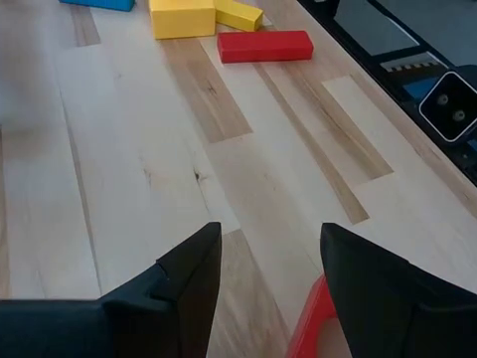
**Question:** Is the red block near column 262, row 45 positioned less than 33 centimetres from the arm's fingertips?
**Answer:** Yes

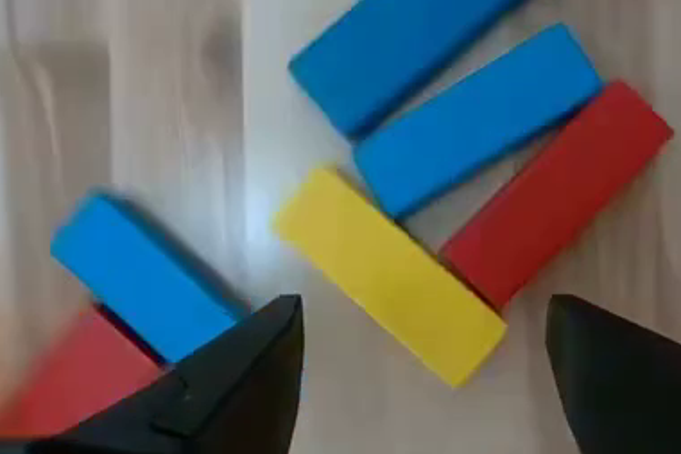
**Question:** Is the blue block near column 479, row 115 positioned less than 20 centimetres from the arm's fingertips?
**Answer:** Yes

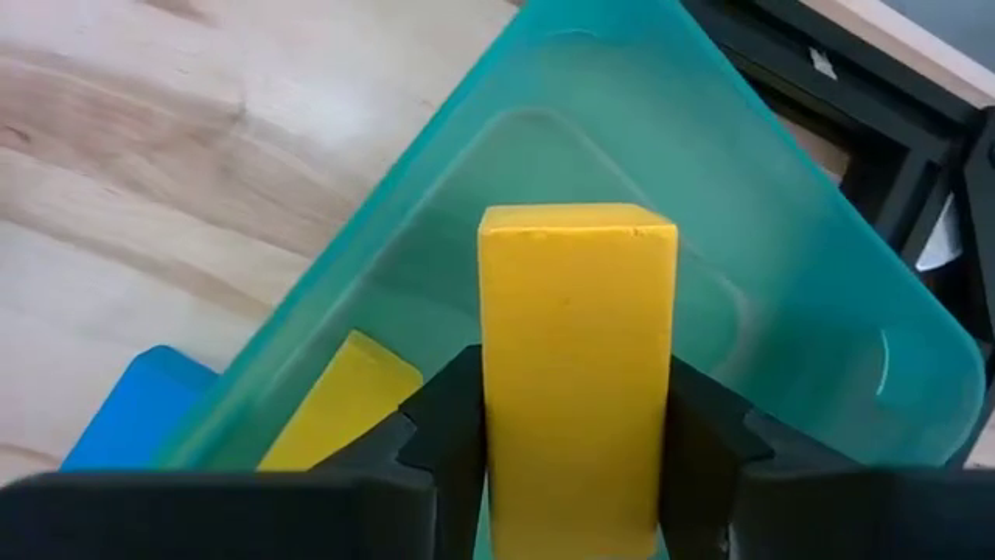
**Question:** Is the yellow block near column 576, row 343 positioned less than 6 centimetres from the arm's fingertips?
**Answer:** Yes

